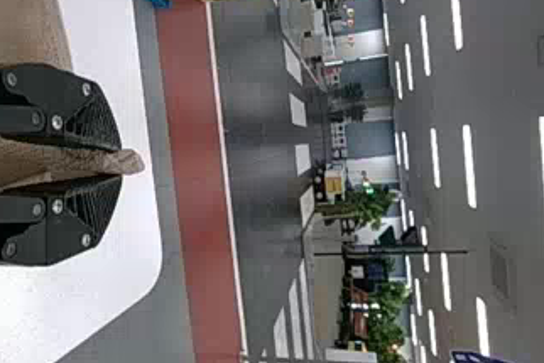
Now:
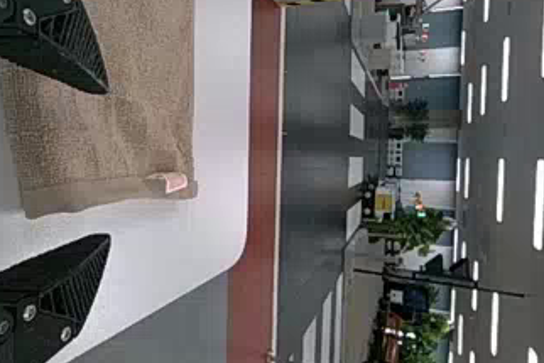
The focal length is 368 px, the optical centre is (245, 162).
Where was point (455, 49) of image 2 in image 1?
[379, 31]
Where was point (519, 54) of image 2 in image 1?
[434, 31]
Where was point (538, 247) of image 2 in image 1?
[473, 205]
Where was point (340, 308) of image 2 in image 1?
[306, 293]
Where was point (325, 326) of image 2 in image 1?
[293, 314]
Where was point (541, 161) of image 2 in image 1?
[466, 126]
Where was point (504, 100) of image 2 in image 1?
[428, 75]
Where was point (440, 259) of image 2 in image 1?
[391, 230]
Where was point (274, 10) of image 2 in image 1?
[198, 7]
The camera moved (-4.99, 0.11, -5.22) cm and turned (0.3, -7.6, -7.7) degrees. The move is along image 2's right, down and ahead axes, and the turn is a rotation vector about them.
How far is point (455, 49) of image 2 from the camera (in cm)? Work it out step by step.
In image 1: (379, 31)
Lens distortion: small
With the camera's turn undone = (379, 31) rotated by (-0.3, 7.6, 7.7) degrees = (455, 49)
Shift in x = 455 − 455 = 0 px, too small to triangulate
Depth by eye ≈ 1210.8 cm
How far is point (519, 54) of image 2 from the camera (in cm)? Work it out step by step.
In image 1: (434, 31)
Lens distortion: small
With the camera's turn undone = (434, 31) rotated by (-0.3, 7.6, 7.7) degrees = (518, 54)
Shift in x = 518 − 519 = -1 px, too small to triangulate
Depth by eye ≈ 643.8 cm
